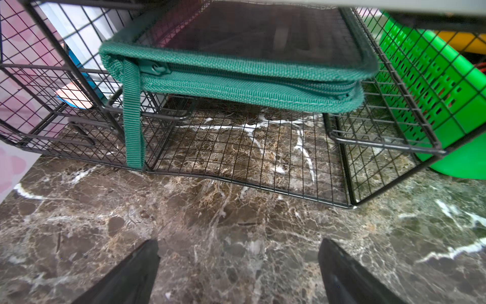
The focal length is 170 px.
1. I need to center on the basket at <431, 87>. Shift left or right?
right
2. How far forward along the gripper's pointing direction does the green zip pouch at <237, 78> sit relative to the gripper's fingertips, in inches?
2.4
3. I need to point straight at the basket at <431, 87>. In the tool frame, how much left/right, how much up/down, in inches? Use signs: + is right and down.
7.4, -2.6
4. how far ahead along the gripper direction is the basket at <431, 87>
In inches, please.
4.4
